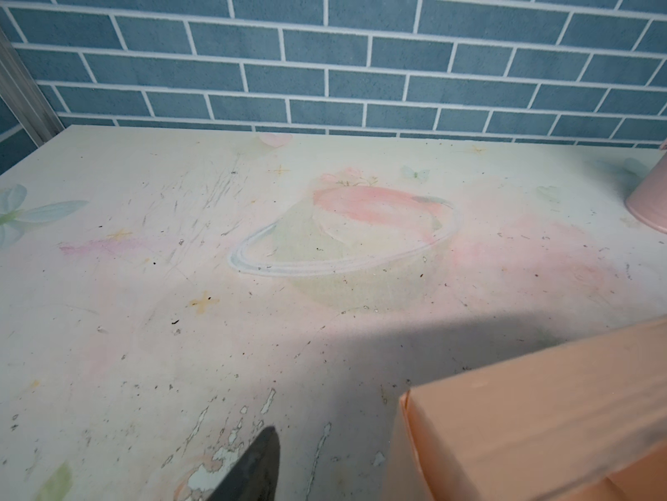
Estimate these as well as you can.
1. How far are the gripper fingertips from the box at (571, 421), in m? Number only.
0.069
